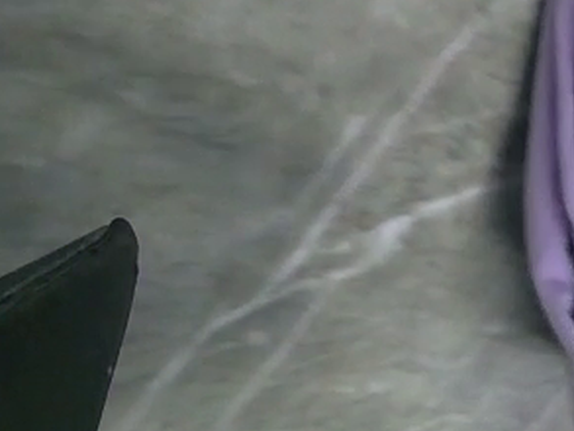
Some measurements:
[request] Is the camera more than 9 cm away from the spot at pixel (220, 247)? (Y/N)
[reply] Y
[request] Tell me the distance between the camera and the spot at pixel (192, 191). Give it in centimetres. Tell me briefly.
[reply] Looks like 21.9 cm.
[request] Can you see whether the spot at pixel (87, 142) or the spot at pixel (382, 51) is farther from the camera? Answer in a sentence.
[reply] My answer is the spot at pixel (382, 51).
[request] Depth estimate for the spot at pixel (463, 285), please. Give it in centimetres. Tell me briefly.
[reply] 29.0 cm.
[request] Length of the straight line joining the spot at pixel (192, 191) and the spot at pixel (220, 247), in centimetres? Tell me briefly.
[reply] Best guess: 2.1 cm.
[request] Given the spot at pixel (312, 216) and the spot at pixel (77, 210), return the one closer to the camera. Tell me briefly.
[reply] the spot at pixel (77, 210)
